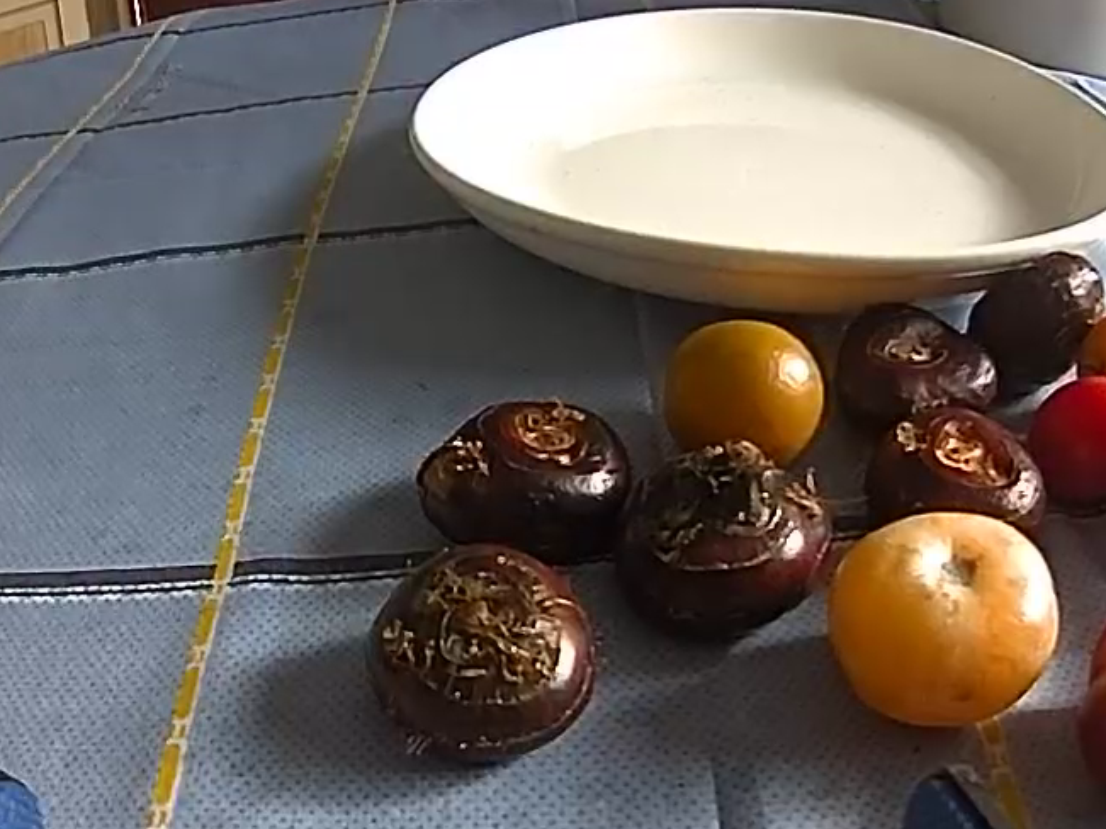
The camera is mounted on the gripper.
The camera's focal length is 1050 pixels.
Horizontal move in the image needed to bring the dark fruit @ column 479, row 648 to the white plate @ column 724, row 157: right.
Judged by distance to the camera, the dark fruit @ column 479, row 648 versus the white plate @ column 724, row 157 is closer.
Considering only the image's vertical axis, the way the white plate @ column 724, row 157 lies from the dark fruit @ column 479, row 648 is up.
